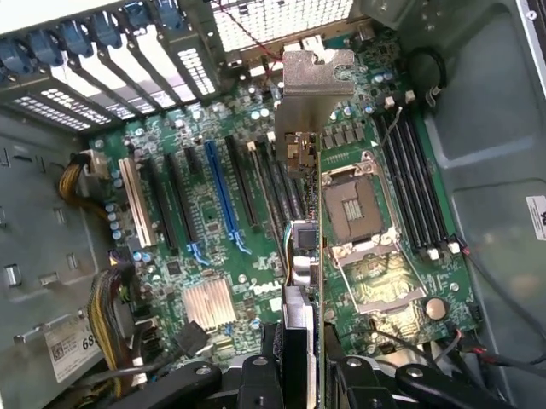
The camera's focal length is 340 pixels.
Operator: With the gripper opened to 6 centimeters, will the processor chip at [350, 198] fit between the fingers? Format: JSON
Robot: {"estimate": true}
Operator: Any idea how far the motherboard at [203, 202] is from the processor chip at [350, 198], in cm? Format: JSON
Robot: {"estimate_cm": 14.2}
